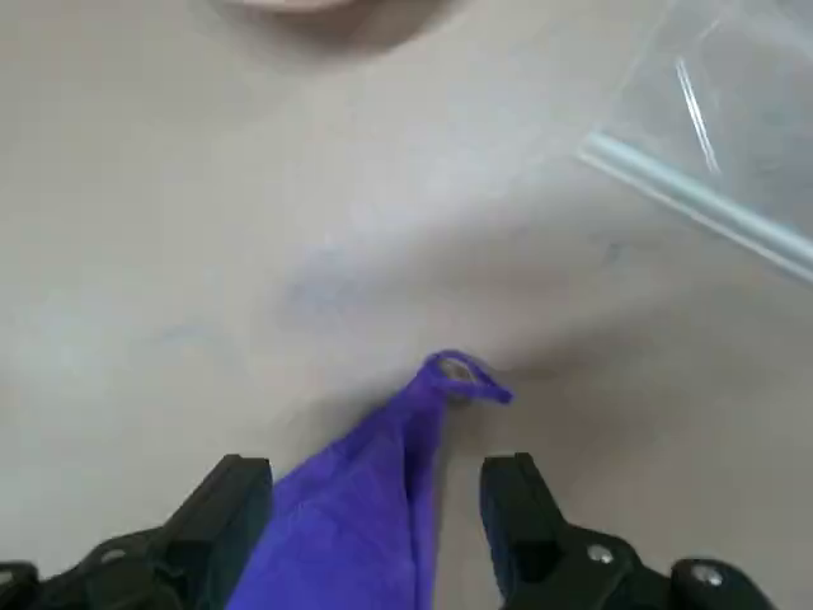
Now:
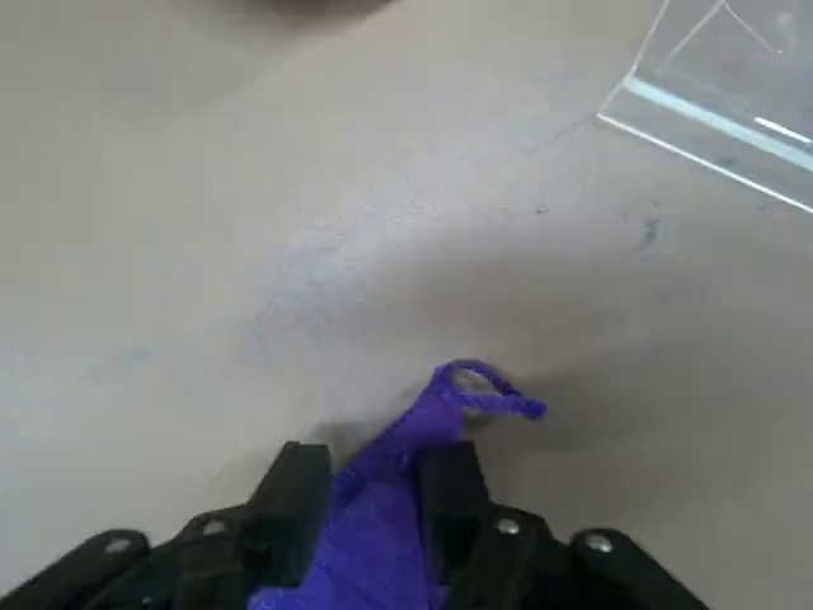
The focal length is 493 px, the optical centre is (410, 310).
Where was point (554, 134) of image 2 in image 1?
[535, 167]
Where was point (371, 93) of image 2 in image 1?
[383, 122]
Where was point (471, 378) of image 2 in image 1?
[454, 365]
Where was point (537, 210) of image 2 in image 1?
[517, 230]
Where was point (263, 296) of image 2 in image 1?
[285, 287]
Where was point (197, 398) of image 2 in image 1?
[227, 367]
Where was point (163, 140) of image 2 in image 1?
[205, 150]
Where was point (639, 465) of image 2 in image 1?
[587, 444]
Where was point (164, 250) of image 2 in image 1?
[203, 243]
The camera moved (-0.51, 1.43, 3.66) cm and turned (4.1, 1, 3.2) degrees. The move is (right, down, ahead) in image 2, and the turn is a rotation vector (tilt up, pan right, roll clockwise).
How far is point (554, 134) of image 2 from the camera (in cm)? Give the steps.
Same point in image 1: (535, 167)
Lens distortion: small
Corrected for the turn = (535, 167) rotated by (-4.1, -1, -3.2) degrees = (517, 199)
Parallax in y = 199 − 134 = 65 px
Pixels from centre = 199 − 310 = -111 px
Depth = (focal length × move down − pixels from centre × move ahead) / parallax = (493 × 1.43 − (-111) × 3.66) / 65 = (704.99 − (-406.26)) / 65 = 1111.25 / 65 = 17.1 cm
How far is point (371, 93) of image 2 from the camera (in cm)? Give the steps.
Same point in image 1: (383, 122)
Lens distortion: small
Corrected for the turn = (383, 122) rotated by (-4.1, -1, -3.2) degrees = (366, 163)
Parallax in y = 163 − 93 = 70 px
Pixels from centre = 163 − 310 = -147 px
Depth = (focal length × move down − pixels from centre × move ahead) / parallax = (493 × 1.43 − (-147) × 3.66) / 70 = (704.99 − (-538.02)) / 70 = 1243.01 / 70 = 17.8 cm
